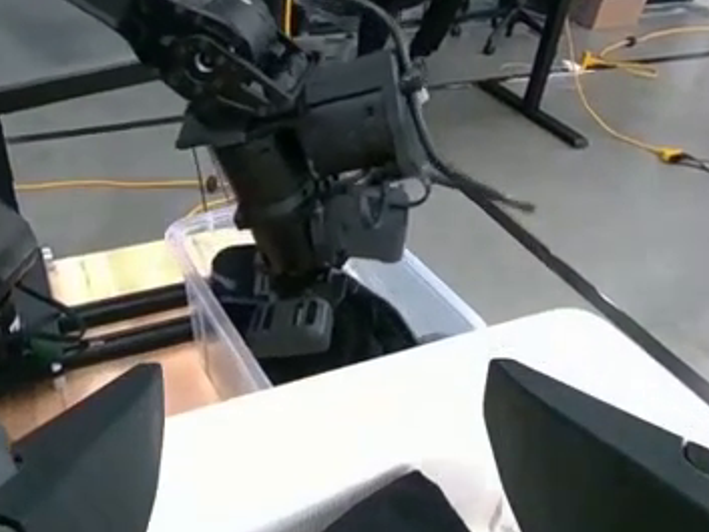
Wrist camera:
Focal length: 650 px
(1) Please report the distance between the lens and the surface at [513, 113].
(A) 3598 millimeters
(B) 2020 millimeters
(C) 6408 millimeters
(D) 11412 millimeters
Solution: (A) 3598 millimeters
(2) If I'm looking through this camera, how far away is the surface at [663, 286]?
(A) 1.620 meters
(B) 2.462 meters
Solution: (B) 2.462 meters
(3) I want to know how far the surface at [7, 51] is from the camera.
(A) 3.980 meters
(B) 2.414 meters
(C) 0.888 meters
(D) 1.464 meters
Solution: (C) 0.888 meters
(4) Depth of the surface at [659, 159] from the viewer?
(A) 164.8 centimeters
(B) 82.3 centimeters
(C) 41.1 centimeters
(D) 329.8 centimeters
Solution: (D) 329.8 centimeters
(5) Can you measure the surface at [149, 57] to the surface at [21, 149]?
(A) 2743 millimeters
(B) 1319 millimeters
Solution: (A) 2743 millimeters
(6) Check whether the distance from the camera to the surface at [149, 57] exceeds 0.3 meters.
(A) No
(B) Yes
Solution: (B) Yes
